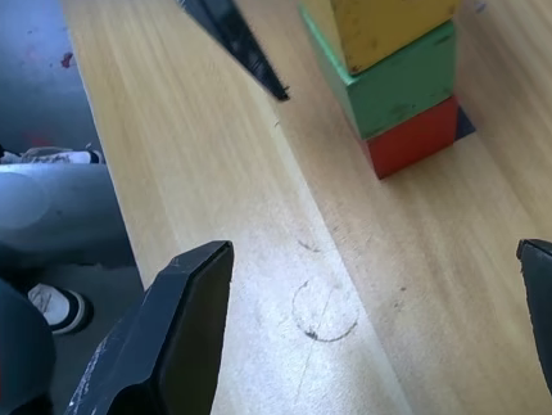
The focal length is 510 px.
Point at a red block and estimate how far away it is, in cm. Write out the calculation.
Position in the image: (419, 138)
Edges: (372, 161), (456, 117)
Size in pixels = √((456 - 372)² + (161 - 117)²) = 95 px
Real size ≈ 3.9 cm
Depth = focal length × real size / size in pixels = 510 × 3.9 / 95 = 20.9 cm
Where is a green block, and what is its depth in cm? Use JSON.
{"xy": [401, 75], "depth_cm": 16.7}
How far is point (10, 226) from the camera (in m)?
0.411
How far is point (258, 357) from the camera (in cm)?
21.7
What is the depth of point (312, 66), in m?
0.257
